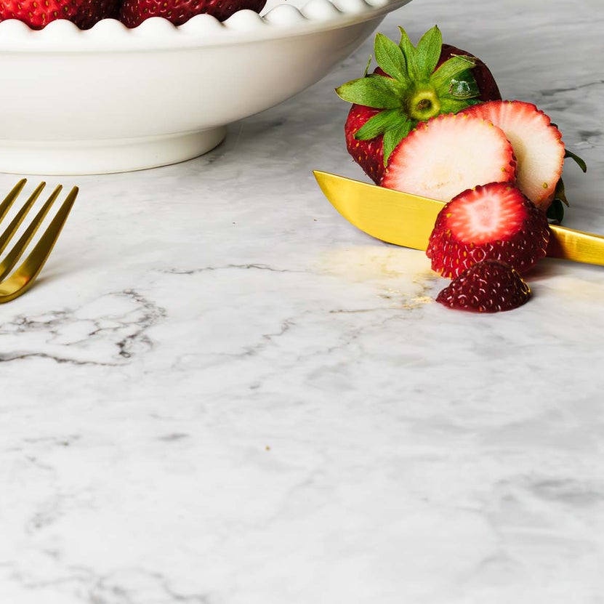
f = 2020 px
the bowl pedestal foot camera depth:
62.8 cm
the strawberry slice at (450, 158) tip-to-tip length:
3.6 cm
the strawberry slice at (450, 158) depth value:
56.3 cm
